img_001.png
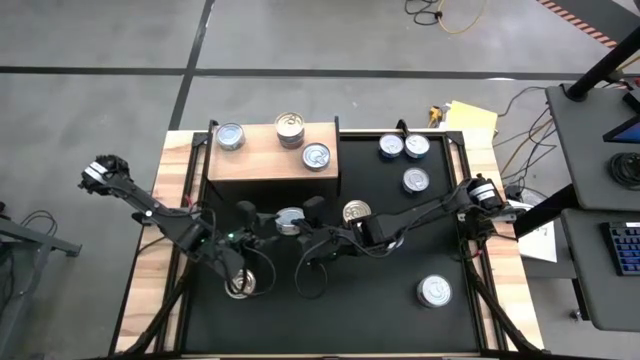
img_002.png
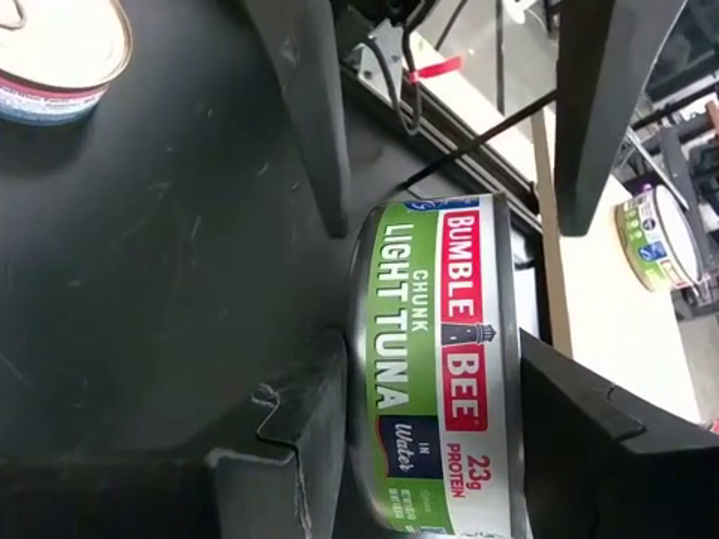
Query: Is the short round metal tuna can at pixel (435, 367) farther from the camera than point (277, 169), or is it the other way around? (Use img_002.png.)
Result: point (277, 169)
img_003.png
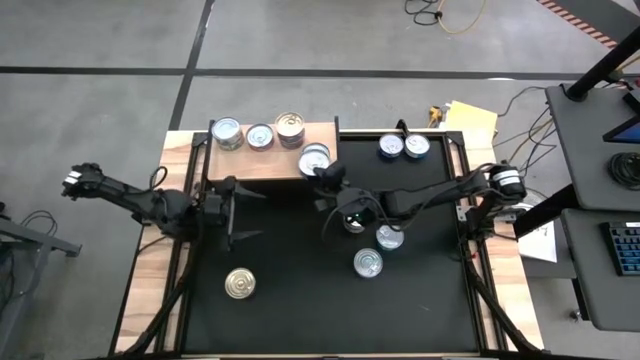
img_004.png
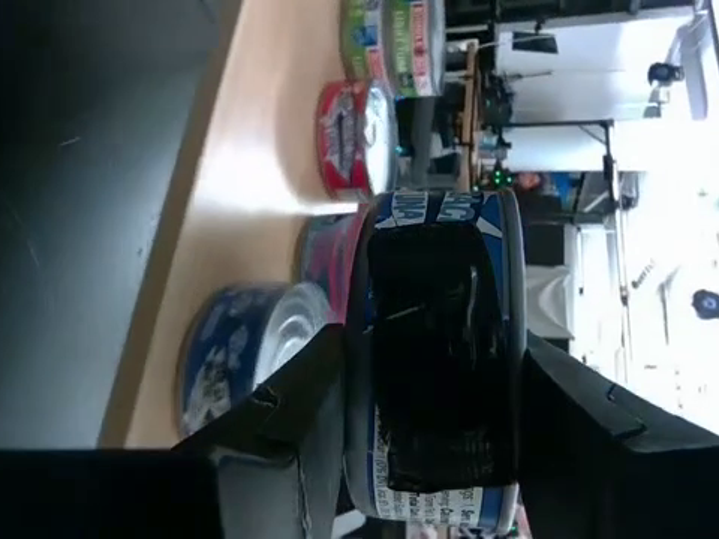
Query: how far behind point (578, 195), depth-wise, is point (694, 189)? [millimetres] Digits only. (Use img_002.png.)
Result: 2885
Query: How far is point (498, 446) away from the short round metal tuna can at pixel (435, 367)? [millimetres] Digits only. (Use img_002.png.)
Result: 18
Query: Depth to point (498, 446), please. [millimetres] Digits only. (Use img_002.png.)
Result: 85
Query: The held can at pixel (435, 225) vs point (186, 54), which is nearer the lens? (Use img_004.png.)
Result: held can at pixel (435, 225)
